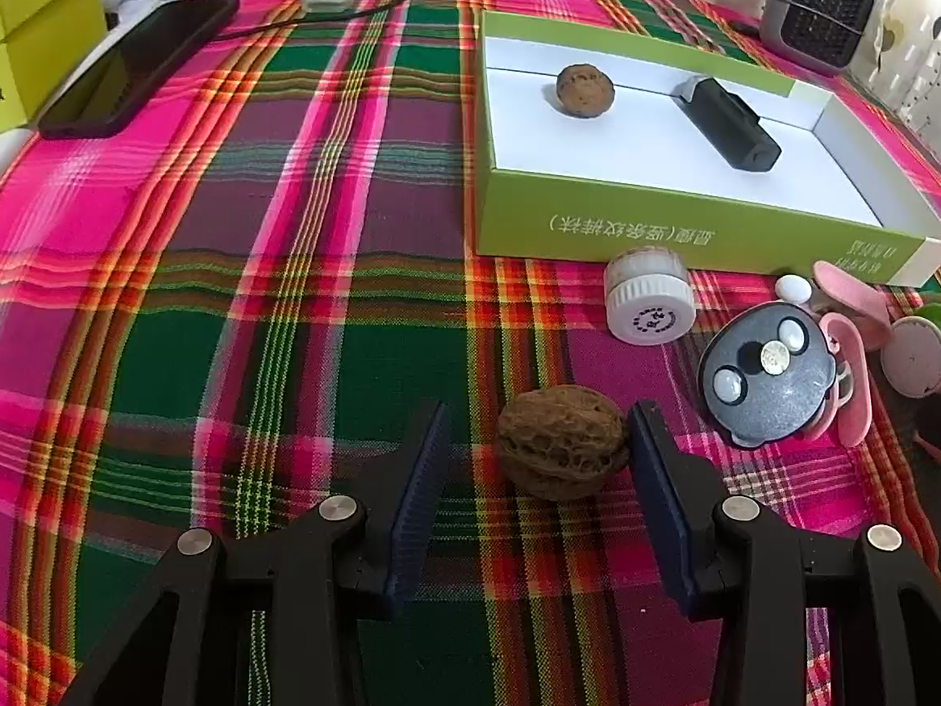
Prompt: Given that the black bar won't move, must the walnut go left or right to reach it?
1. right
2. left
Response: 1. right

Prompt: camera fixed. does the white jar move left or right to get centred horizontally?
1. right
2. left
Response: 2. left

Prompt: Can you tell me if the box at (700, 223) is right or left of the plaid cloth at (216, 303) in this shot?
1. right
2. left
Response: 1. right

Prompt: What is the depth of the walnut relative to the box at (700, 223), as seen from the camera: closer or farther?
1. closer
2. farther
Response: 1. closer

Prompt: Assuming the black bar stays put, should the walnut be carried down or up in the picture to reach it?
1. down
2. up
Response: 2. up

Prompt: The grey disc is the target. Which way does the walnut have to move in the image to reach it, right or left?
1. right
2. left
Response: 1. right

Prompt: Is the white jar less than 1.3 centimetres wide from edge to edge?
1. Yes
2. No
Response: 2. No

